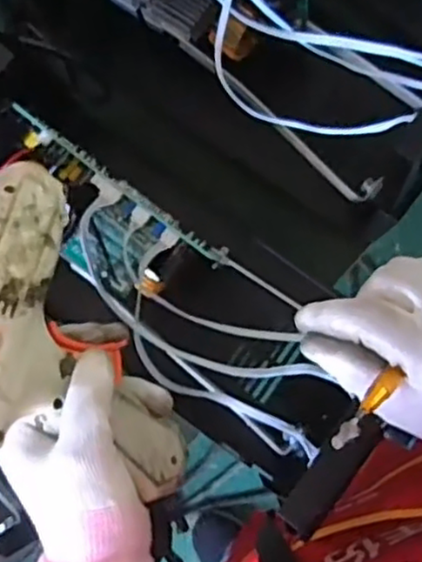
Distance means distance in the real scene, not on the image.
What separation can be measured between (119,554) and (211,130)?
356 mm

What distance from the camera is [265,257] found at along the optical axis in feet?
1.862

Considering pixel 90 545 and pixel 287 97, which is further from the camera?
pixel 287 97

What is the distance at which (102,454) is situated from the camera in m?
0.355

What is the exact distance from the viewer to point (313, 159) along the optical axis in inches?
21.56

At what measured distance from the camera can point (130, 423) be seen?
15.30 inches

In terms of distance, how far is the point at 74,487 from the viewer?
1.178 ft

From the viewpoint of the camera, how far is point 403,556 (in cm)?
38.8

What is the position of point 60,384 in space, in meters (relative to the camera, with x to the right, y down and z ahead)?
(-0.078, 0.053, 0.366)

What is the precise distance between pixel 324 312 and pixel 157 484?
0.145 metres

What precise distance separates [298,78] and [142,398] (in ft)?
1.080

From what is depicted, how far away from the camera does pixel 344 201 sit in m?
0.559

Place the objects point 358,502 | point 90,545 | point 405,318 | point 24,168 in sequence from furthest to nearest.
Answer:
1. point 358,502
2. point 24,168
3. point 90,545
4. point 405,318

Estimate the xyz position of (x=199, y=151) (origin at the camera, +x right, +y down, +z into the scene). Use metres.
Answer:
(-0.010, -0.114, 0.588)

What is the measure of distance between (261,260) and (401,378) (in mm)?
260

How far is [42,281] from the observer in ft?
1.233

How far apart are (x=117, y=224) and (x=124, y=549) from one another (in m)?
0.188

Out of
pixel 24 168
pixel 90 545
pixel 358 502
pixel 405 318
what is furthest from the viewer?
pixel 358 502

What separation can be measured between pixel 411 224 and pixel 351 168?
890 millimetres

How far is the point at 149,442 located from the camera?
0.393 meters

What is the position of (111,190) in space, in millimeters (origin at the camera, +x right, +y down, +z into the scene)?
(-61, -56, 421)

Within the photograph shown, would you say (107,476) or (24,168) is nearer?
(107,476)

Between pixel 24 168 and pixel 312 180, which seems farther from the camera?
pixel 312 180
